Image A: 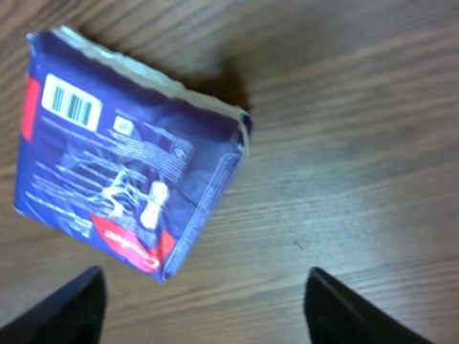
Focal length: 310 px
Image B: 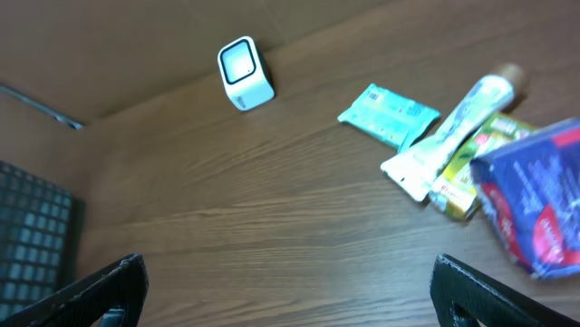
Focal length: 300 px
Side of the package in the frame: right.
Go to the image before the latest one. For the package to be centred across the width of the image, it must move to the right.
